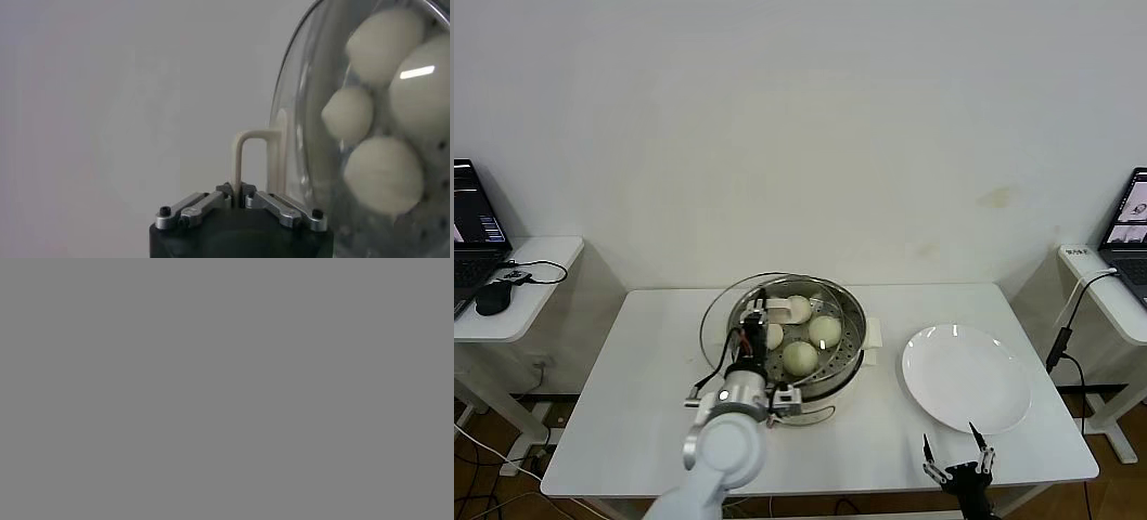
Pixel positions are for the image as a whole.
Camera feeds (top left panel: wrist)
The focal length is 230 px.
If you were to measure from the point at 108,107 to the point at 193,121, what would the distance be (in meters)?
0.210

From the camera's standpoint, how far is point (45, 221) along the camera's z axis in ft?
1.869

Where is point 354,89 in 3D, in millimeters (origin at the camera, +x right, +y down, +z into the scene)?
(158, -50, 283)

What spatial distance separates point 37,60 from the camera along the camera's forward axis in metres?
0.556

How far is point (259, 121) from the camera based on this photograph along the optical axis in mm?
555

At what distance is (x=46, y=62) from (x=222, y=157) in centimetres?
48.5

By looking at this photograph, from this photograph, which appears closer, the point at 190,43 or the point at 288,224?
the point at 288,224

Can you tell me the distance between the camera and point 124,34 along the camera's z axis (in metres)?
0.553

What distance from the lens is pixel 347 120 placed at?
10.88 inches

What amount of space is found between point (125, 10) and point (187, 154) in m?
0.376

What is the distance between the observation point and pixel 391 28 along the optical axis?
0.721 ft

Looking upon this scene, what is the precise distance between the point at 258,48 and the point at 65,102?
48.4 centimetres

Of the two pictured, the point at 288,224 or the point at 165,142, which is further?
the point at 165,142

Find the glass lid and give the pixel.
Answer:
(309, 119)

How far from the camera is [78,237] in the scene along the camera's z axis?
22.38 inches

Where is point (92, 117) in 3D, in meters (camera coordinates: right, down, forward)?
(-0.324, -0.031, 0.560)

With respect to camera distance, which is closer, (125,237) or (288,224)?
(288,224)

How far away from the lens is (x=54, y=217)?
0.569m
